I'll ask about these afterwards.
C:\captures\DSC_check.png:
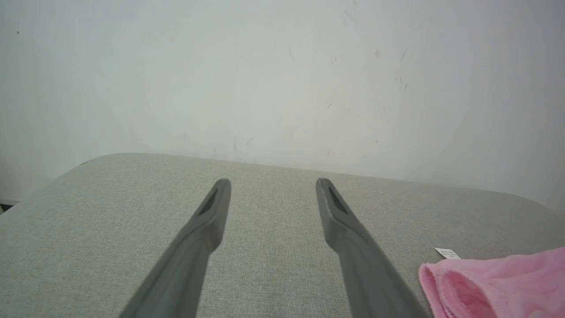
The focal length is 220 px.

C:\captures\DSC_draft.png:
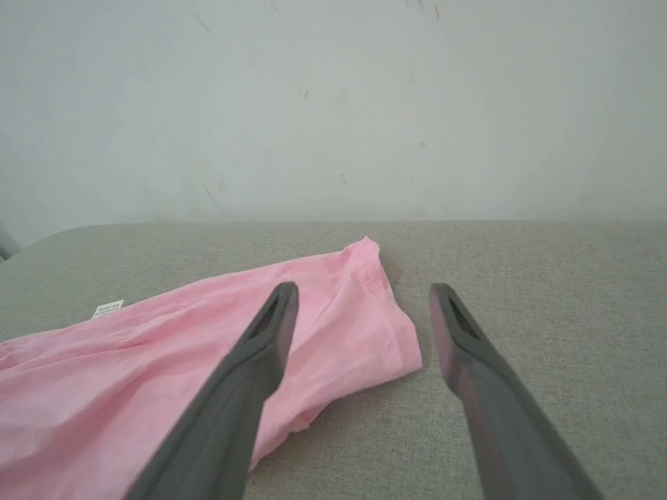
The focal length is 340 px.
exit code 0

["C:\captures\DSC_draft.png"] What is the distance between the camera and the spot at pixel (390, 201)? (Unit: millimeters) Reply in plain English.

Relative to the camera, the spot at pixel (390, 201) sits at a depth of 534 millimetres.

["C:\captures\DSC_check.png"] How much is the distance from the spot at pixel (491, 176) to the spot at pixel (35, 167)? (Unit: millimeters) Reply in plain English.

From the spot at pixel (491, 176) to the spot at pixel (35, 167) it is 1409 millimetres.

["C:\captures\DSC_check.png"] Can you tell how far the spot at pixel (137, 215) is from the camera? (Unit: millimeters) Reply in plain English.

The estimated depth of the spot at pixel (137, 215) from the camera is 282 millimetres.

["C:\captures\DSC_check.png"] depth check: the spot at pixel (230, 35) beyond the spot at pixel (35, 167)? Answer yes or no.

No.

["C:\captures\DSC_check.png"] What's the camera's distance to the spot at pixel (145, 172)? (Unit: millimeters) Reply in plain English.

Relative to the camera, the spot at pixel (145, 172) sits at a depth of 383 millimetres.

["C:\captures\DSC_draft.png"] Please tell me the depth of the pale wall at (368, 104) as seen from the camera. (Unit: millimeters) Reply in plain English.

The distance between the lens and the pale wall at (368, 104) is 451 millimetres.

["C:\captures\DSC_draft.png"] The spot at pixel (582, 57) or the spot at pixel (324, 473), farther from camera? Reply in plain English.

Of the spot at pixel (582, 57) and the spot at pixel (324, 473), the one farther from the camera is the spot at pixel (582, 57).

